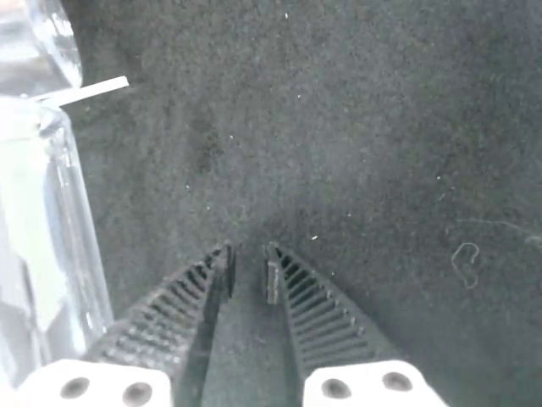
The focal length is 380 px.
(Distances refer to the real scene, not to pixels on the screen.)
Between pixel (190, 318) and pixel (105, 264), what's the distance? Round it.
8 centimeters.
I need to know which is nearer the camera, pixel (91, 83) or pixel (176, 336).
Pixel (176, 336).
I'd like the distance from the camera to pixel (190, 318). Round it.
9 centimeters.
How far is pixel (85, 248) from me, looking through this camera? Round it.
16 centimeters.
